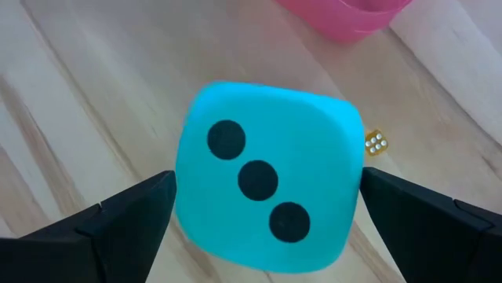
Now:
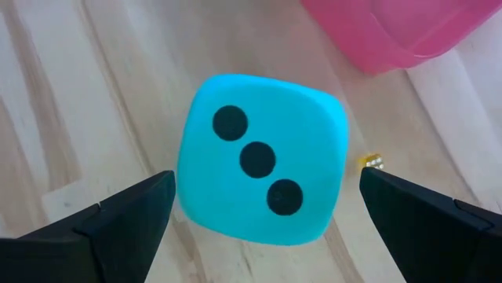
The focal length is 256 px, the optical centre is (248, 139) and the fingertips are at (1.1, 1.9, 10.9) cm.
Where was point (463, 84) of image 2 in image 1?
[461, 20]
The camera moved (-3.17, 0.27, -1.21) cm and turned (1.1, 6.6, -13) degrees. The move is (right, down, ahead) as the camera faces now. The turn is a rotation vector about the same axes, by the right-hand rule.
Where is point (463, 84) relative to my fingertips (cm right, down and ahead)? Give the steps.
Match in image 1: (461, 20)
Lens distortion: small
With the camera's turn undone = (461, 20) rotated by (-1.1, -6.6, 13) degrees = (432, 79)
Shift in x = 432 - 463 = -31 px
Pixels from centre = 432 - 248 = 184 px
Depth = (focal length * move right - pixels from centre * move ahead) / shift = (256 * (-3.17) - 184 * (-1.21)) / (-31) = (-811.52 - (-222.64)) / (-31) = -588.88 / (-31) = 19.0 cm
Right of the camera ≈ 16.2 cm
Down from the camera ≈ -4.1 cm
From the fingertips = (right, down, depth) - fingertips = (16.2, -4.1, 19.0) - (1.1, 1.9, 10.9) = (15.1, -6.0, 8.1) cm
Is that point where the fingertips would close? no
